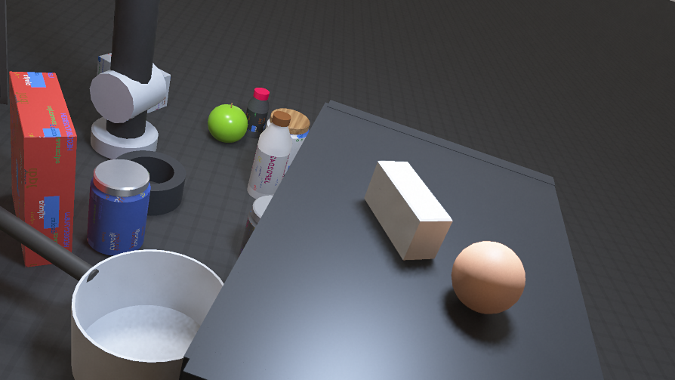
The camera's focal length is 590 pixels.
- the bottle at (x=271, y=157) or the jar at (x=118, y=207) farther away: the bottle
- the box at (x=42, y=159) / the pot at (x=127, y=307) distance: 21.2 cm
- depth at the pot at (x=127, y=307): 75.7 cm
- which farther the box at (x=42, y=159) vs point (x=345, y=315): the box at (x=42, y=159)
